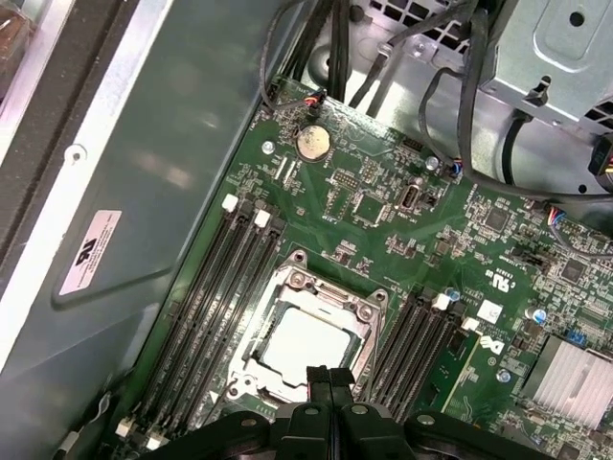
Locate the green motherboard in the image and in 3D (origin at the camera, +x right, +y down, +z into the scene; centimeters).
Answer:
(382,205), at (4.7, -1.8, 23.3)

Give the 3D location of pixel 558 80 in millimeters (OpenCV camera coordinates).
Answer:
(101, -62, 150)

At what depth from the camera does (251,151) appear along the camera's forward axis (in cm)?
23.1

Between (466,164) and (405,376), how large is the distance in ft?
0.43

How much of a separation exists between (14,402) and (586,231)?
0.30 metres

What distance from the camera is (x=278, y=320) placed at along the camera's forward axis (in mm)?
230

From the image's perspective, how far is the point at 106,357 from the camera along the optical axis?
19.6 centimetres

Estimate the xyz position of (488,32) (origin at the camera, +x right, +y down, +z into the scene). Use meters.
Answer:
(0.081, -0.090, 0.166)

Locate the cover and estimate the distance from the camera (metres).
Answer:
(288, 291), 0.228 metres

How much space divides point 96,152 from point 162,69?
4.0cm

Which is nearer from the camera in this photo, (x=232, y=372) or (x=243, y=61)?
(x=243, y=61)

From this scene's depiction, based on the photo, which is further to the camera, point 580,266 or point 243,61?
point 580,266

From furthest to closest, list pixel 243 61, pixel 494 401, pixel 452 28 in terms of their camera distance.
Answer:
1. pixel 494 401
2. pixel 452 28
3. pixel 243 61

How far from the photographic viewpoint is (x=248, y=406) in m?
0.24

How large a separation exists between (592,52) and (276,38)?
5.75 inches

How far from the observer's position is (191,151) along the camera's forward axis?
0.17 metres

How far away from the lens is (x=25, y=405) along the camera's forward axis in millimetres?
134

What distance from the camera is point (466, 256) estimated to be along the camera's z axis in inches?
9.22

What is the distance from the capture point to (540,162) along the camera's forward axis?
245 millimetres
